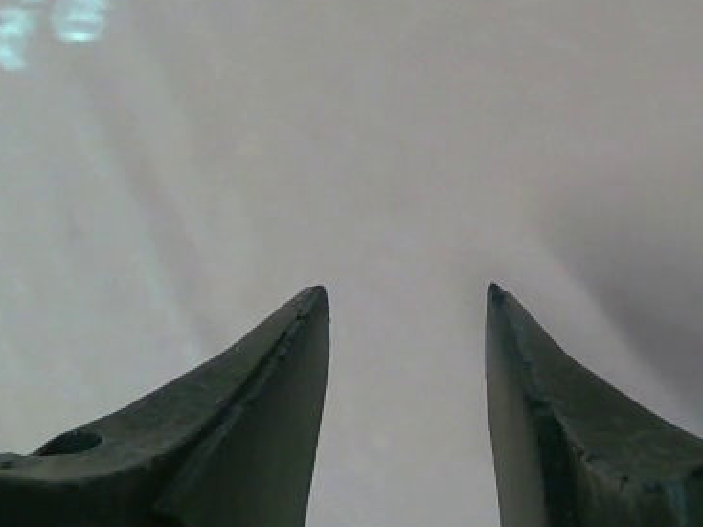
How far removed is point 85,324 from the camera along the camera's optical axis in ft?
0.93

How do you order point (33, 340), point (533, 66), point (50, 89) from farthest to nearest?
point (33, 340) → point (50, 89) → point (533, 66)

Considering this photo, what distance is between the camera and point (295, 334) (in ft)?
0.39

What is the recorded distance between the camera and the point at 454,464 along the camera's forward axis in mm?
231

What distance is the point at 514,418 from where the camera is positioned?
94mm

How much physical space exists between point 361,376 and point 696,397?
0.10 meters

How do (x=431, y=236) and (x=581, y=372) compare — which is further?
(x=431, y=236)

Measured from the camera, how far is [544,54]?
6.85 inches

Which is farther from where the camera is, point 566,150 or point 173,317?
point 173,317

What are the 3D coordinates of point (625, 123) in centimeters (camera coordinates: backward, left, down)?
(-17.1, -6.5, -3.3)

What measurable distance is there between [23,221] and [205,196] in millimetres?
82

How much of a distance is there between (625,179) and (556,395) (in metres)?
0.10

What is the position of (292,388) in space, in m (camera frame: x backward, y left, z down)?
(-0.115, 0.009, 0.018)

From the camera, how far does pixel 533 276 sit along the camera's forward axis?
196mm

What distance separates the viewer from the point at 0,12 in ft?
0.81

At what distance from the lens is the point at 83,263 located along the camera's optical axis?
27.2 cm

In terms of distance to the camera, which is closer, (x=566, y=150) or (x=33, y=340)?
(x=566, y=150)

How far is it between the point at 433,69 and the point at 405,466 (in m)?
0.12

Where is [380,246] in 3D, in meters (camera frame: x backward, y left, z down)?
(-0.215, -0.008, -0.005)

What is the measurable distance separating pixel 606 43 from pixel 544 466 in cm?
12.6

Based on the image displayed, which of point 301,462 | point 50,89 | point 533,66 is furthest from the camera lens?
point 50,89

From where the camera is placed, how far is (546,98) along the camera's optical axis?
6.99 inches

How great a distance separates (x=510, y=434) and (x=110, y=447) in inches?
1.90
